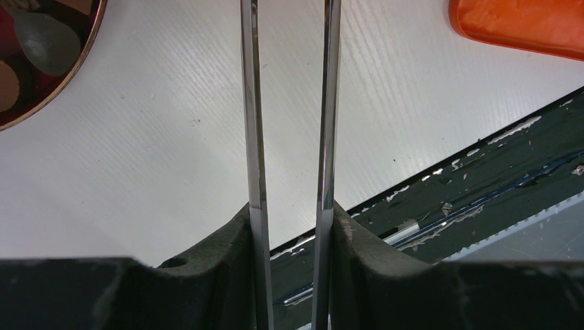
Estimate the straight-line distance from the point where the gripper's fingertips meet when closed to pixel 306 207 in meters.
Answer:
0.126

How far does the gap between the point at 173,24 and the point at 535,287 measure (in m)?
0.215

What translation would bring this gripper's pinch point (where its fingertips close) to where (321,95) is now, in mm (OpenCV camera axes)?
(21, -71, 72)

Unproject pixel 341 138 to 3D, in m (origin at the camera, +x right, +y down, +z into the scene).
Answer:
(0.036, -0.023, 0.243)

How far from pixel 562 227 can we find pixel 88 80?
46.8 cm

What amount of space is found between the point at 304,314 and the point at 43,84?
1.047 feet

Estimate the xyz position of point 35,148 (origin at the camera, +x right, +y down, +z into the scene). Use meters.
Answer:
(-0.193, -0.013, 0.218)

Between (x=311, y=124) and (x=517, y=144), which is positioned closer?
(x=311, y=124)

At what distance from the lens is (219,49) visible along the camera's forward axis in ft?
0.654

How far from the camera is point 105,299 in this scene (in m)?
0.032

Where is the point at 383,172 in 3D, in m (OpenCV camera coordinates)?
(0.077, 0.005, 0.264)

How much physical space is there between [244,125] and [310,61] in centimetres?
6.8

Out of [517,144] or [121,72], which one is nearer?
[121,72]

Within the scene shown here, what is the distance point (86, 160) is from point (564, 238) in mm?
483

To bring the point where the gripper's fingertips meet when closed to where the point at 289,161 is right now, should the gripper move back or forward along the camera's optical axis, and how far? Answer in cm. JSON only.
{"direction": "forward", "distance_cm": 9.9}

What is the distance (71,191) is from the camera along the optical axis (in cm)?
23.9

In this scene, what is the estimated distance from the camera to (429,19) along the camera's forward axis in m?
0.205

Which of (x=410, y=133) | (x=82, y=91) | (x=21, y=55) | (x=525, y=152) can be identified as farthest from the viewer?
(x=525, y=152)

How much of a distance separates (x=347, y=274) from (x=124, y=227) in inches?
9.78

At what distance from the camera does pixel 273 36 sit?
0.199 m

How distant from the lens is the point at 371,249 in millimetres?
84

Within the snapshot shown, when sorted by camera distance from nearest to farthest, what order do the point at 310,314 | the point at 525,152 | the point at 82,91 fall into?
1. the point at 82,91
2. the point at 525,152
3. the point at 310,314

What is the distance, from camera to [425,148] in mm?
257

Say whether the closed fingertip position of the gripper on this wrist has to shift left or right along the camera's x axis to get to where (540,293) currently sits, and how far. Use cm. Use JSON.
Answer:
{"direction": "right", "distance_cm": 2.9}

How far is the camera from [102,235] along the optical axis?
0.263 meters

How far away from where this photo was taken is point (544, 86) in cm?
24.1
